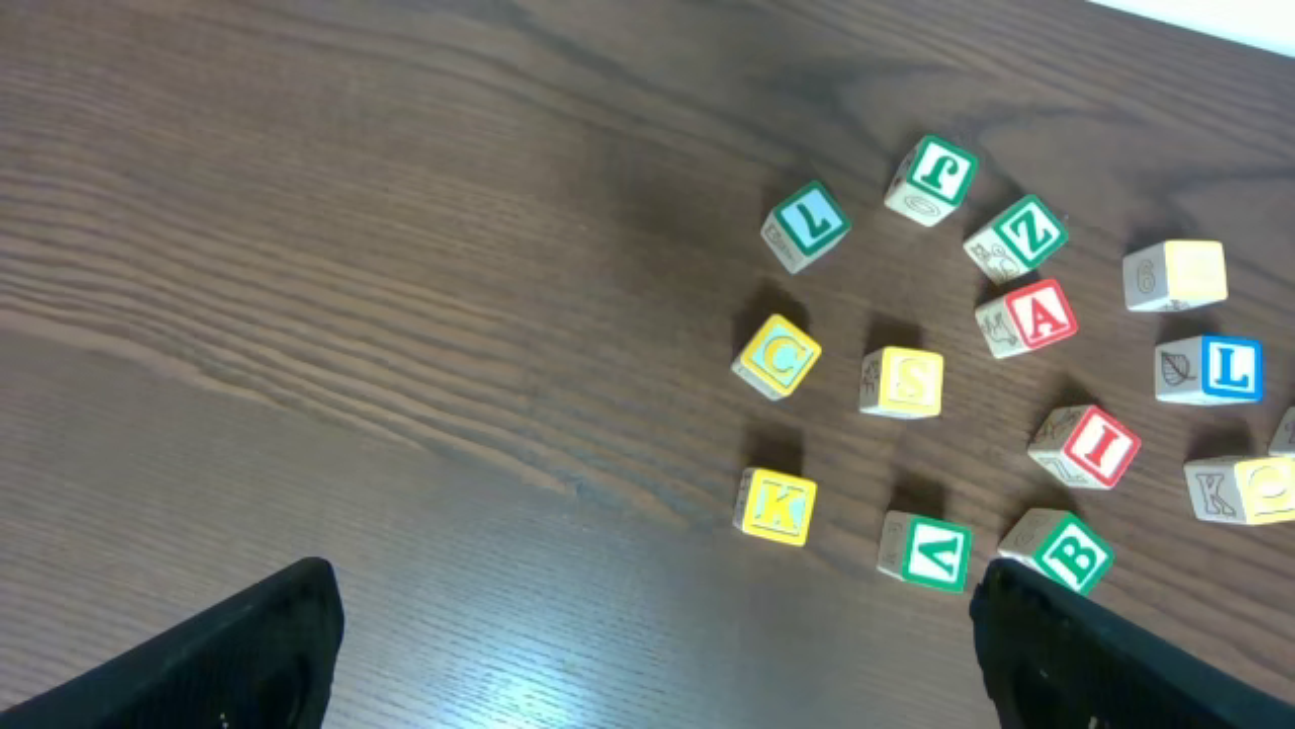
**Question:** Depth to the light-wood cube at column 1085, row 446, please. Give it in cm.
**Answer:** Roughly 31.2 cm from the viewpoint.

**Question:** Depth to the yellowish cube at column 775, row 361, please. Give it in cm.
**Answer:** Roughly 31.4 cm from the viewpoint.

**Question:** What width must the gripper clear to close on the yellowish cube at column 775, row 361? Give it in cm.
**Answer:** Around 3.0 cm, I'd say.

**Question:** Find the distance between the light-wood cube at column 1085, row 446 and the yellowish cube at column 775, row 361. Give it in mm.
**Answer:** About 154 mm.

